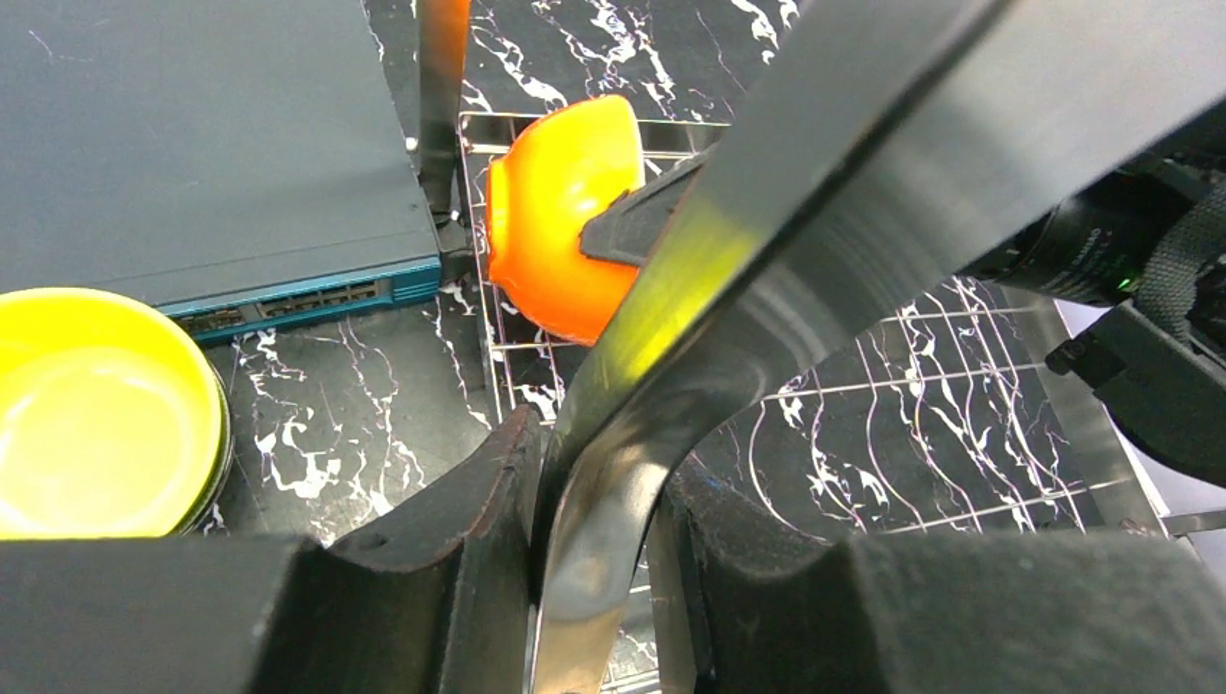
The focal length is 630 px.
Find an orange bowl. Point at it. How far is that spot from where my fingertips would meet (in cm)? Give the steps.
Where the fingertips would meet: pixel (591, 427), depth ≈ 14.9 cm
Orange bowl: pixel (568, 169), depth ≈ 24.0 cm
Forward = object depth − fingertip depth = 24.0 − 14.9 = 9.1 cm
Right of the fingertips ≈ -1.0 cm
Down from the fingertips ≈ -8.8 cm
Straight-line distance = √(forward² + right² + down²) = √(9.1² + (-1.0)² + (-8.8)²) = 12.7 cm
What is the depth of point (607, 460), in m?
0.088
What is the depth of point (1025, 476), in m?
0.441
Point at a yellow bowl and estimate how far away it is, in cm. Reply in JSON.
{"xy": [109, 382], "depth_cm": 26.1}
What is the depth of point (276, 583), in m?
0.032
